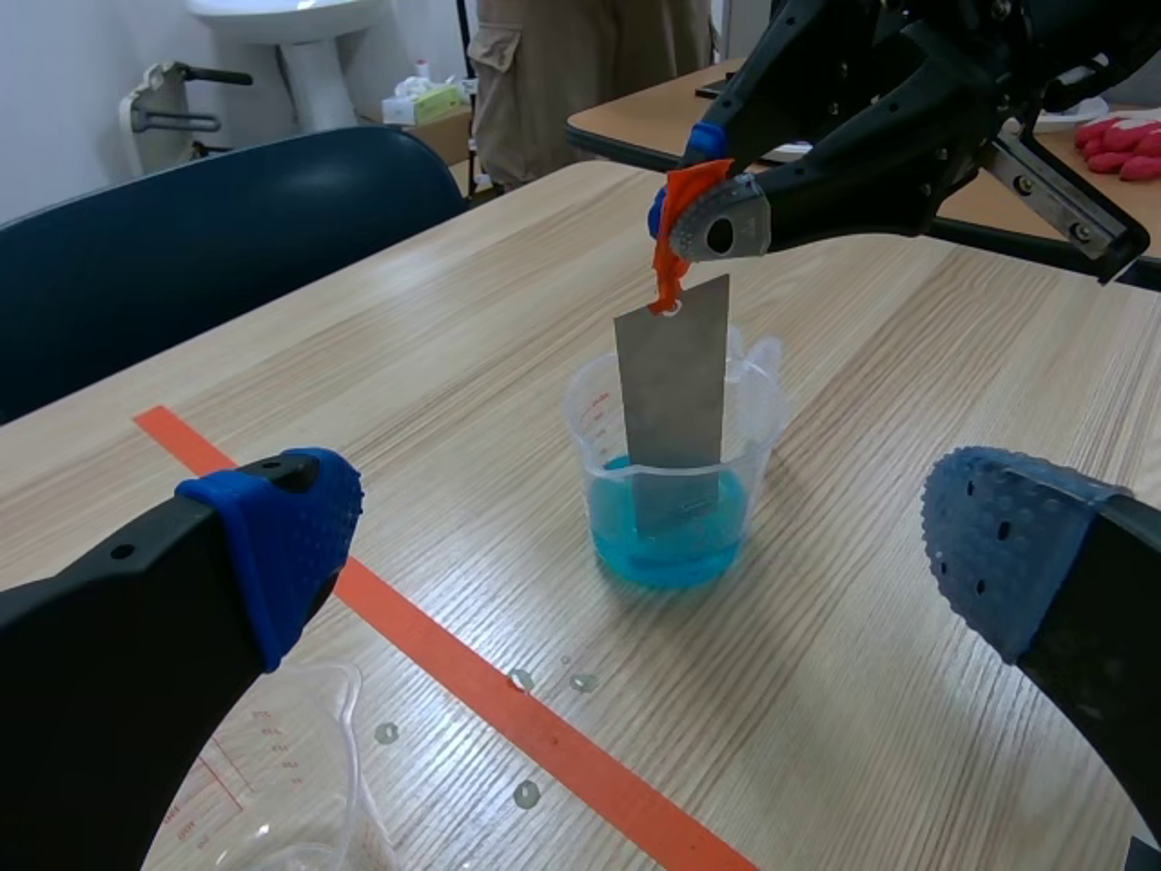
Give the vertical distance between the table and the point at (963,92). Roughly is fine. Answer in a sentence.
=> The point at (963,92) is 22 cm above the table.
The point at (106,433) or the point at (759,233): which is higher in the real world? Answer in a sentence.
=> Of the point at (106,433) and the point at (759,233), the point at (759,233) is higher.
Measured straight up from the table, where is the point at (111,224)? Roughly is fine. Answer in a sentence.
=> The point at (111,224) is 6 cm above the table.
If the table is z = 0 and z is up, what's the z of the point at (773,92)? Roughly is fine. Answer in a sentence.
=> Measured up from the table, the point at (773,92) is at 21 cm.
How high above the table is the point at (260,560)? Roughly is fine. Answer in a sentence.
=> The point at (260,560) is 21 cm above the table.
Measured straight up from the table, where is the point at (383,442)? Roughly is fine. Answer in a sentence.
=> Relative to the table, the height of the point at (383,442) is 0 cm.
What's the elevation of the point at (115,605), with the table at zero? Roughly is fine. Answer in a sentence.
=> Measured up from the table, the point at (115,605) is at 22 cm.
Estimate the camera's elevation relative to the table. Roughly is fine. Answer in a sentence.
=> The lens's height over the table is 27 cm.
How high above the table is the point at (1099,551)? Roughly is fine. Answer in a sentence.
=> Relative to the table, the height of the point at (1099,551) is 21 cm.
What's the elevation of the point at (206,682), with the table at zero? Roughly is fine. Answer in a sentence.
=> Relative to the table, the height of the point at (206,682) is 20 cm.
